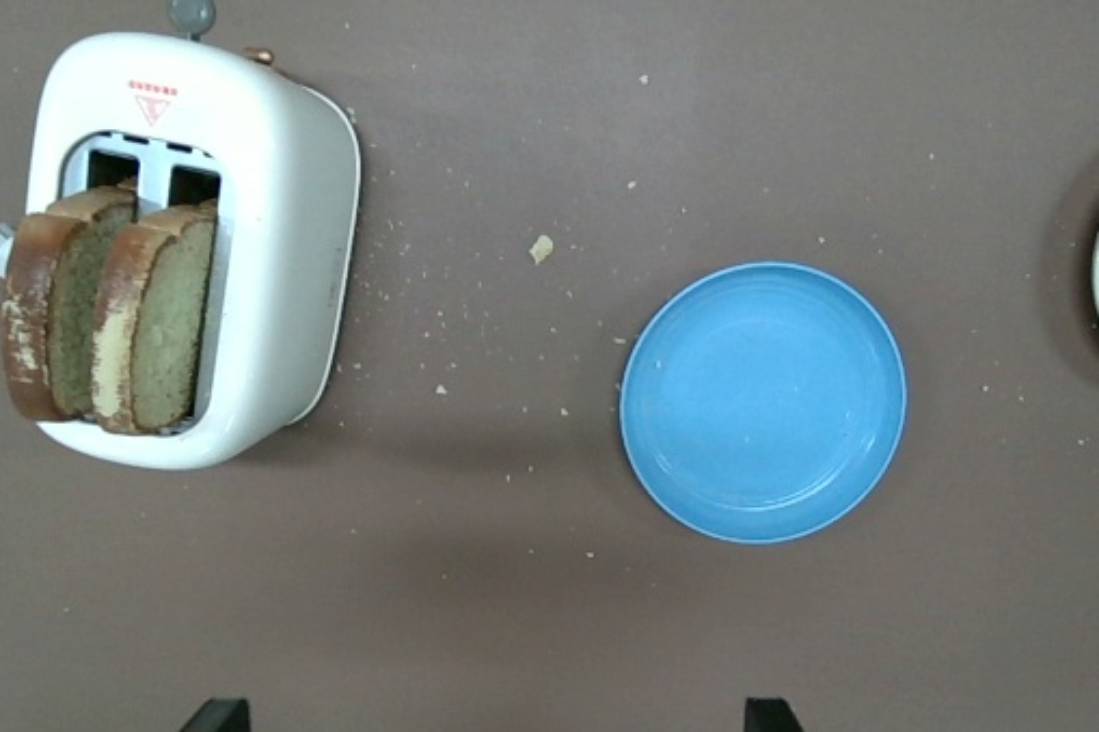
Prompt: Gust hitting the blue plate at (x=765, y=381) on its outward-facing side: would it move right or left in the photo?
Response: left

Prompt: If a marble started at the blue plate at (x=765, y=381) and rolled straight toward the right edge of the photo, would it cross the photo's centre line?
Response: no

